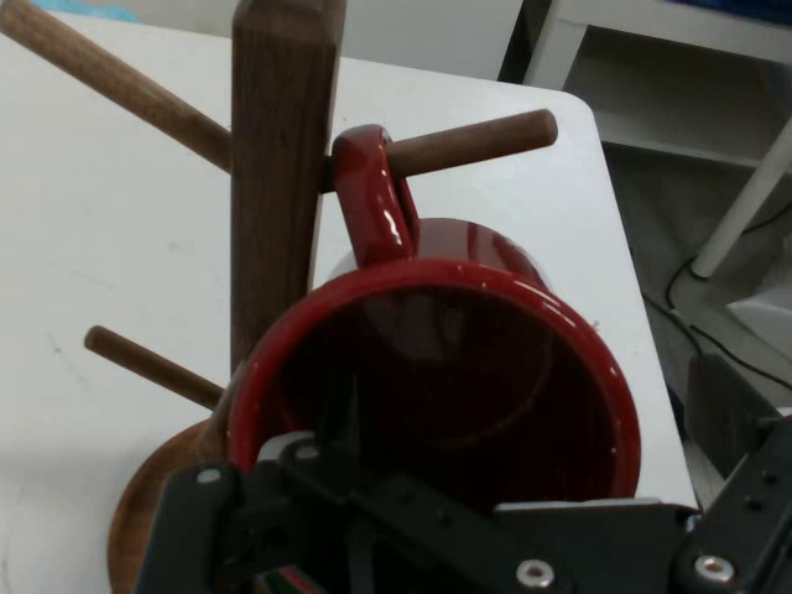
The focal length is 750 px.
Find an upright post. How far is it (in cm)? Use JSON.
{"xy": [282, 162], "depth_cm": 17.8}
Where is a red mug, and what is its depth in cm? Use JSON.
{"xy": [495, 373], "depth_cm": 24.7}
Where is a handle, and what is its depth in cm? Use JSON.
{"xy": [369, 191], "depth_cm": 18.0}
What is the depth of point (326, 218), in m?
0.549
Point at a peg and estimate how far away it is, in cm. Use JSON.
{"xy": [477, 139], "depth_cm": 18.0}
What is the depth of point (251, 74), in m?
0.163
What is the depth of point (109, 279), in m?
0.481
